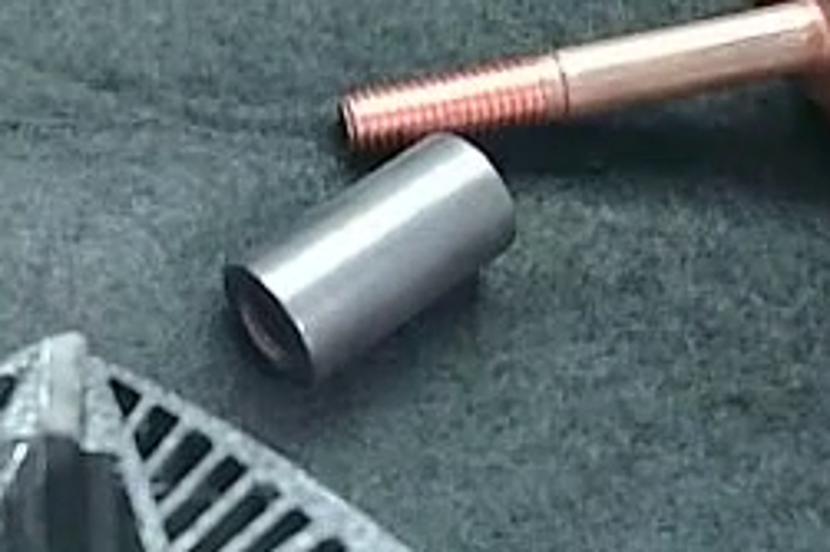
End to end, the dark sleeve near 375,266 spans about 4 cm.
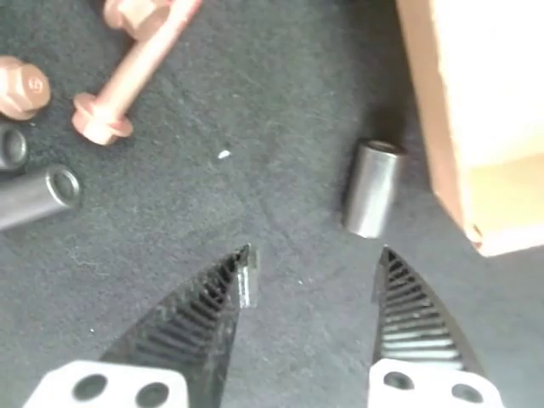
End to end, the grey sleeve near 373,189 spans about 4 cm.
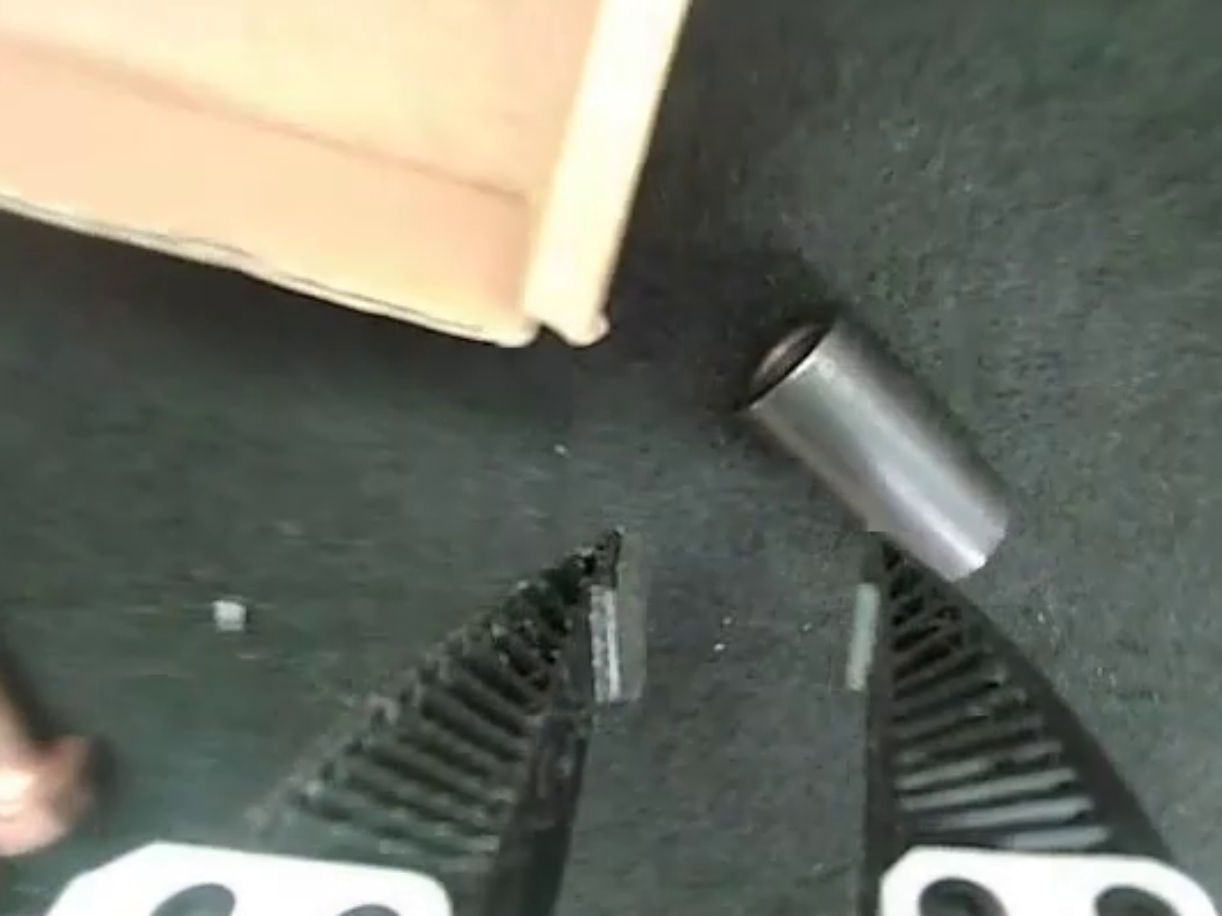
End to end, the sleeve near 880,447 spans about 4 cm.
